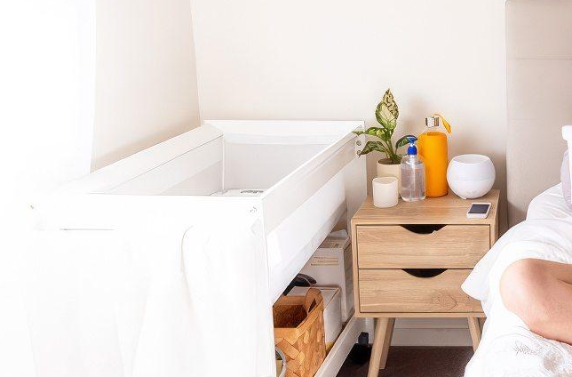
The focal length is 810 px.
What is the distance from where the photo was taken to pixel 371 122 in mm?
2788

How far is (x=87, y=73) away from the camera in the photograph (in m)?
2.02

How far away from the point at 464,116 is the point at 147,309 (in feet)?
4.63

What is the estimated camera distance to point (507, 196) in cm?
261

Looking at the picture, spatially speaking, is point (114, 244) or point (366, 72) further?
point (366, 72)

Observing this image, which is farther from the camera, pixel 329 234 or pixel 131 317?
pixel 329 234

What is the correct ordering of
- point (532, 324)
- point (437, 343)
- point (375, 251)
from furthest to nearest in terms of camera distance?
point (437, 343)
point (375, 251)
point (532, 324)

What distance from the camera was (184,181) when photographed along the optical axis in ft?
7.79

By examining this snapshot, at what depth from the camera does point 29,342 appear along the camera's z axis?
178 cm

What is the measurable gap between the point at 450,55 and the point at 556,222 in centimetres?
76

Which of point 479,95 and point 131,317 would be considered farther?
point 479,95

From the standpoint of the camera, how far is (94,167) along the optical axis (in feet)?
7.41

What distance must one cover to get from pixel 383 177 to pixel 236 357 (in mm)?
1066

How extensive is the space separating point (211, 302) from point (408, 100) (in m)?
1.28

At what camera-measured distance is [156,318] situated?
1718 mm

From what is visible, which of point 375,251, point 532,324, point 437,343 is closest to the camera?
point 532,324

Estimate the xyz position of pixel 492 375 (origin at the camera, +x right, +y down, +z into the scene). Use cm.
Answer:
(38, 34, 148)

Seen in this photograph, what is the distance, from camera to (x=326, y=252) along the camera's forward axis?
2601mm

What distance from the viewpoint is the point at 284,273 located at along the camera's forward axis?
6.54 ft

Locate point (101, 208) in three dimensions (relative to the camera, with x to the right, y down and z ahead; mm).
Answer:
(-402, 42, 1845)

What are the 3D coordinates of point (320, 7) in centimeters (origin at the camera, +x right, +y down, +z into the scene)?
(12, -62, 274)

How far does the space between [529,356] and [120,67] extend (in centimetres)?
148

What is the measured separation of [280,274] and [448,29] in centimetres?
116
